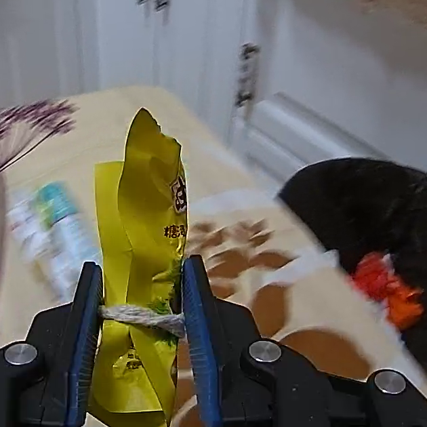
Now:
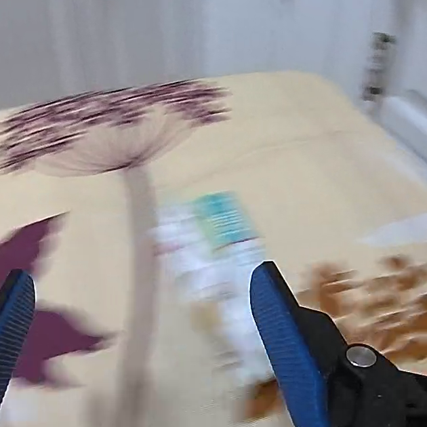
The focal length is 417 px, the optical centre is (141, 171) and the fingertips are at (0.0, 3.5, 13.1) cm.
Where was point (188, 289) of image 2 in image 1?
[29, 251]
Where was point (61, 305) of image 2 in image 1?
out of view
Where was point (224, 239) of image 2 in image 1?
[56, 215]
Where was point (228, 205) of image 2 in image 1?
[61, 191]
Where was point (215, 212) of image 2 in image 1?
[52, 197]
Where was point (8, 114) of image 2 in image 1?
out of view
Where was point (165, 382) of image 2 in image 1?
[10, 317]
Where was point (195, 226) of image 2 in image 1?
[37, 208]
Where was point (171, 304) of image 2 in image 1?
[17, 263]
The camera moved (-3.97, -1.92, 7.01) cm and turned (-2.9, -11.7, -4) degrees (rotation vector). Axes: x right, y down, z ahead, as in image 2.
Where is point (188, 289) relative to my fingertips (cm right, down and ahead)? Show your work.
Same point in image 1: (29, 251)
Lens distortion: too large to triangulate
Estimated depth ≈ 16.6 cm
Right of the camera ≈ 1.9 cm
Down from the camera ≈ 4.9 cm
Offset = (right, down, depth) - fingertips = (1.9, 4.9, 16.6) - (0.0, 3.5, 13.1) = (1.9, 1.4, 3.5) cm
Would closing now pinch that exact spot? no
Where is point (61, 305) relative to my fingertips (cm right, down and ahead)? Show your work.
Same point in image 1: out of view, so can't triangulate
Estimated depth ≈ 18.2 cm
Right of the camera ≈ -3.7 cm
Down from the camera ≈ 6.2 cm
Offset = (right, down, depth) - fingertips = (-3.7, 6.2, 18.2) - (0.0, 3.5, 13.1) = (-3.7, 2.7, 5.1) cm
Would closing now pinch that exact spot? no
